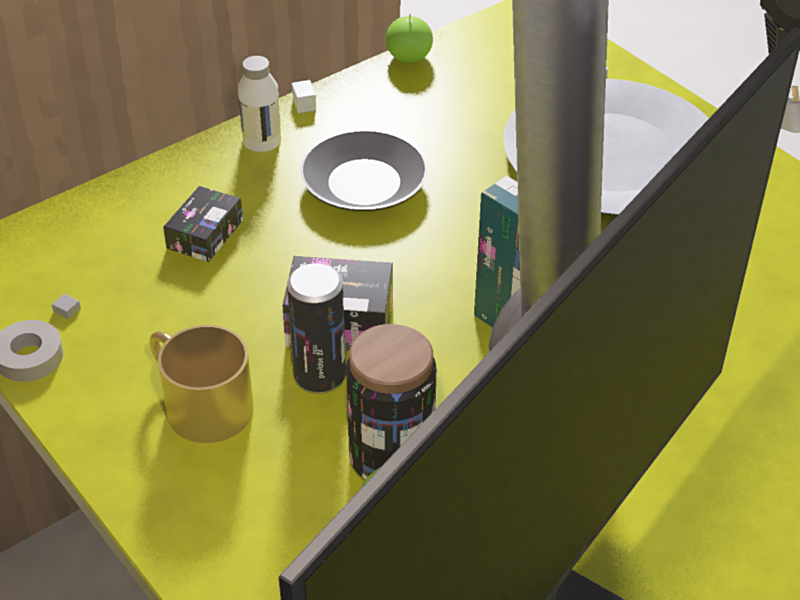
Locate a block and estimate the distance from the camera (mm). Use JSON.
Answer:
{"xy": [66, 306], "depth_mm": 1463}

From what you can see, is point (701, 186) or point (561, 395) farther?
point (701, 186)

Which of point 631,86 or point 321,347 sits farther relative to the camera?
point 631,86

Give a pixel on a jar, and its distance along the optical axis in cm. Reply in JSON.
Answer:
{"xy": [387, 392], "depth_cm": 121.4}

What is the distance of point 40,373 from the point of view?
140.0 cm

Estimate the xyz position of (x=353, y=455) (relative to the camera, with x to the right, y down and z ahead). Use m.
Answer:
(-0.044, 0.146, 1.301)

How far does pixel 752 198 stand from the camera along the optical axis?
1.06 meters

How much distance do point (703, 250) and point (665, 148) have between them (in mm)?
688

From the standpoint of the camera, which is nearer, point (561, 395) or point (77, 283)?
point (561, 395)

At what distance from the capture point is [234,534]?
1.27 meters

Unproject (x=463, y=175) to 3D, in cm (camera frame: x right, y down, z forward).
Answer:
(7.5, -14.7, 164.1)

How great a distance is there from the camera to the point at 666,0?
3.66 meters

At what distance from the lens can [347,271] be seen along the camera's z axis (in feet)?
4.70

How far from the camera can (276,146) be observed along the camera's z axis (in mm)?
1677

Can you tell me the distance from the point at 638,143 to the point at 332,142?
370 millimetres

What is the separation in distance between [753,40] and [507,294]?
2.35 meters

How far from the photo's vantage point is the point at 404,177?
5.335ft

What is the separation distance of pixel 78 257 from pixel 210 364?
24.8cm

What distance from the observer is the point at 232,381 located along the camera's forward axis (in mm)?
1302
